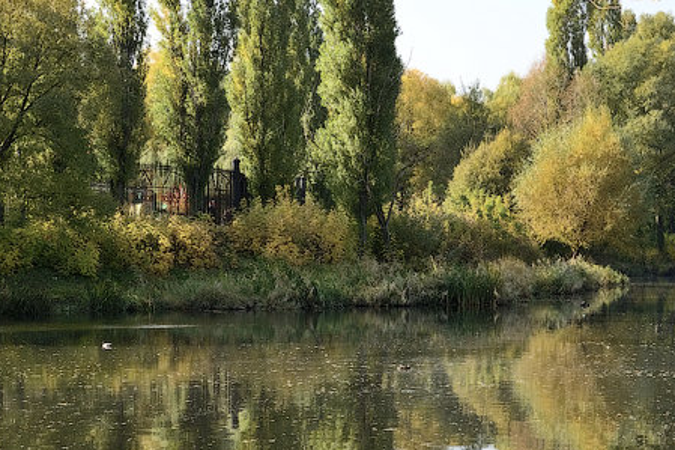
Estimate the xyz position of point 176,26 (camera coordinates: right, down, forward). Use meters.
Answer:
(-4.59, -5.69, 34.88)

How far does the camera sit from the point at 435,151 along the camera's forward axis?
63.0 m

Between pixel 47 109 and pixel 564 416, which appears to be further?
pixel 47 109

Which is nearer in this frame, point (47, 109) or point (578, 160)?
point (47, 109)

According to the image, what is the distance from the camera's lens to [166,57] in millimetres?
34998

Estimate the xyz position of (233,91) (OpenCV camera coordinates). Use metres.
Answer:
(-3.13, -4.06, 36.74)

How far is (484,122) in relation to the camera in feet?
213

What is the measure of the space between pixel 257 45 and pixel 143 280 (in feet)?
32.7

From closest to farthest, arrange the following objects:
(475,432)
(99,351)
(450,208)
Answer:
1. (475,432)
2. (99,351)
3. (450,208)

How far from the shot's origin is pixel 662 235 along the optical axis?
58.9 meters

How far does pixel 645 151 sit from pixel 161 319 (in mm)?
33254

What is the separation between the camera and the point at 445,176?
210ft

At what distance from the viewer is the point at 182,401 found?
14.3 metres

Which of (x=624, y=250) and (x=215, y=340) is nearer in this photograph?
(x=215, y=340)

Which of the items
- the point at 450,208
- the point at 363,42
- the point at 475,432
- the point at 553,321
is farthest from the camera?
the point at 450,208

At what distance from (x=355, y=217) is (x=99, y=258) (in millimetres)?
8672

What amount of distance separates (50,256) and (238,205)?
903cm

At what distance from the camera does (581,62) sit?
57767 mm

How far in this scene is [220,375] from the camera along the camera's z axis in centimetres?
1666

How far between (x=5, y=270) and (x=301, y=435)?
1767 cm

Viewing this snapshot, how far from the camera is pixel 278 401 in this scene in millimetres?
14346

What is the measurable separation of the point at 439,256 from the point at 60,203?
1252cm

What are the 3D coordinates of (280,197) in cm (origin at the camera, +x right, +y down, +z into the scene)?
(-164, -78, 3491)
